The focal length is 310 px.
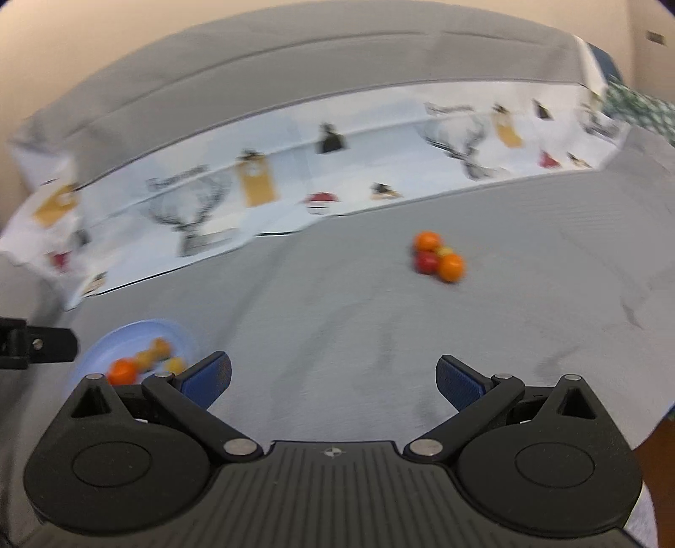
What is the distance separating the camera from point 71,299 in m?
0.47

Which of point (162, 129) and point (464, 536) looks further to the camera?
point (162, 129)

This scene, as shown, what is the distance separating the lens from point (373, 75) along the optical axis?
21.92 inches

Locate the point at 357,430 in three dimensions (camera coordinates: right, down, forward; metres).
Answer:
(0.021, 0.128, 0.253)

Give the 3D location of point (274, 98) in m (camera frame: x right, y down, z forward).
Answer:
(-0.119, -0.367, 0.544)

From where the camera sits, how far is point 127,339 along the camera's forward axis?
0.36 m

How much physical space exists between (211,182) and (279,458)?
632 mm

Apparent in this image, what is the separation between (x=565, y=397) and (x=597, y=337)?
314mm

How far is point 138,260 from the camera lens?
545mm

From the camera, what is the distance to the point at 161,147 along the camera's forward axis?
529 millimetres

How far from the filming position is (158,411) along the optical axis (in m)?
0.07

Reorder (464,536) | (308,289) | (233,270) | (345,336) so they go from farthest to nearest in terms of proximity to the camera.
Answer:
1. (233,270)
2. (308,289)
3. (345,336)
4. (464,536)

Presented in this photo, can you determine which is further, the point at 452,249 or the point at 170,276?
the point at 170,276

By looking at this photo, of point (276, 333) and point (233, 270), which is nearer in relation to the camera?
point (276, 333)

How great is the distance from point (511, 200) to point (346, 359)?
461 millimetres

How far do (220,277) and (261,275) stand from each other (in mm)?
70

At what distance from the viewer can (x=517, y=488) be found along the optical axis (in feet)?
0.13

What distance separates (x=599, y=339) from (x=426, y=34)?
0.69 m

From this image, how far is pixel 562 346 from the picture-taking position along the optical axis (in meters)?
0.28

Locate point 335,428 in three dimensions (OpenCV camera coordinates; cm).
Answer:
(0.1, 12.8, 25.8)

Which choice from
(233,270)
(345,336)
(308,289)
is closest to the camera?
(345,336)

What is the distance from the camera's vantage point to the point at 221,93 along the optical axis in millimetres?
515

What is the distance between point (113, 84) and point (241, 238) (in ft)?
1.52
